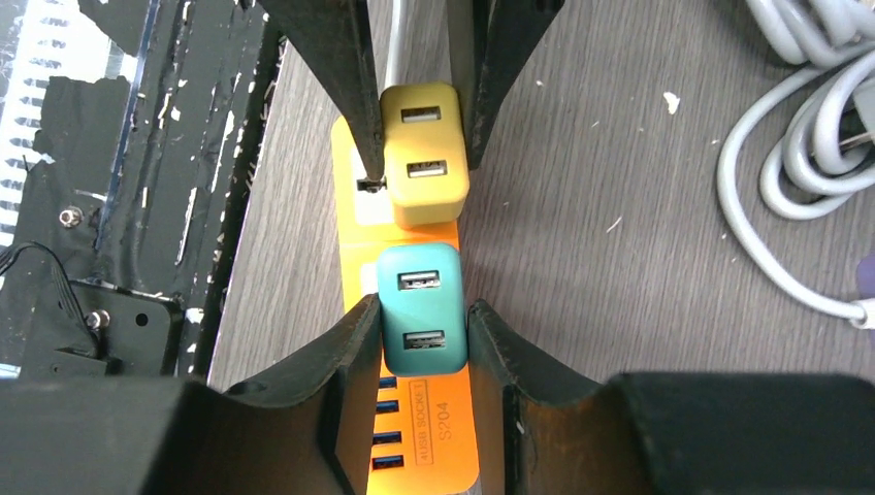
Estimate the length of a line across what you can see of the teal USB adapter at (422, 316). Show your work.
True size ≈ 3.9 cm
Endpoints: (416, 245), (427, 374)
Apparent size = √((427 − 416)² + (374 − 245)²) = 129 px
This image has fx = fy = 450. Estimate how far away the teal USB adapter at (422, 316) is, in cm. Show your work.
Distance = focal length × true size / apparent size = 450 × 3.9 / 129 = 13.6 cm
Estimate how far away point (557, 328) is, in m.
0.208
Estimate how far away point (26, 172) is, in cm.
22.4
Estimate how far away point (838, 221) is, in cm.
20.3
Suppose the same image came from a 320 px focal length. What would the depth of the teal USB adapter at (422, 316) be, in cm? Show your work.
Distance = focal length × true size / apparent size = 320 × 3.9 / 129 = 9.7 cm
